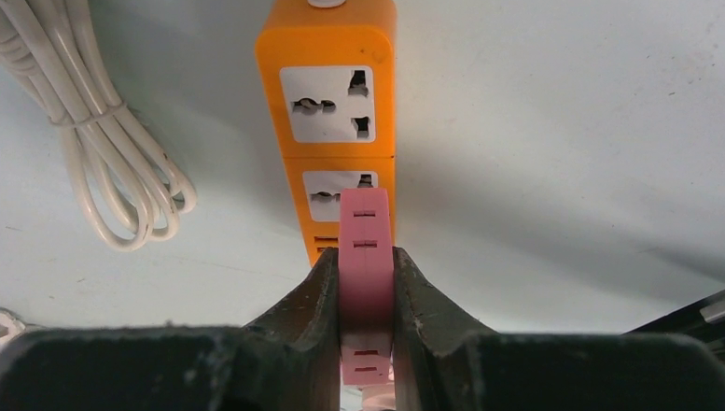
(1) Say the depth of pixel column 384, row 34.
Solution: 13.3 cm
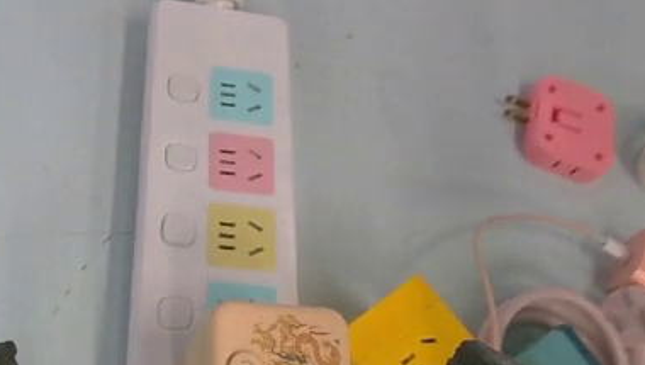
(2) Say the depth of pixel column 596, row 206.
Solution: 48.3 cm
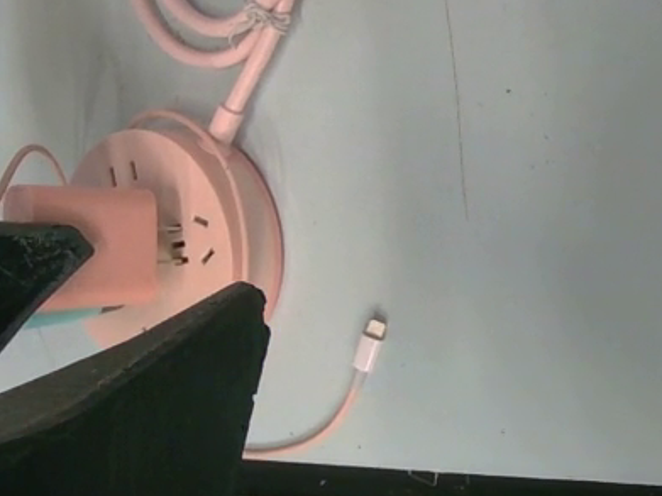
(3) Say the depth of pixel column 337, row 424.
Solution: 29.8 cm
